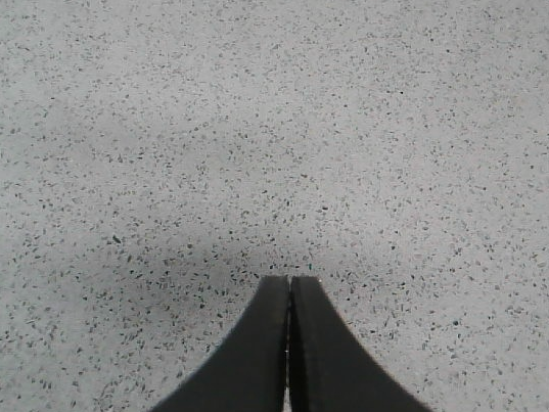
spatial distance the spot at column 184, row 369 to the spot at column 283, row 169 (centimeters) = 12
depth reading for the spot at column 86, row 74 (centimeters) = 32
the spot at column 491, row 356 distance from viewpoint (centimeters) = 27
dist the spot at column 86, row 74 to the spot at column 1, row 209 (centimeters) = 10
the spot at column 283, row 169 depth value (centimeters) = 30
depth of the spot at column 186, row 243 (centimeters) = 28
the spot at column 128, row 281 depth (from camera) (centimeters) = 27
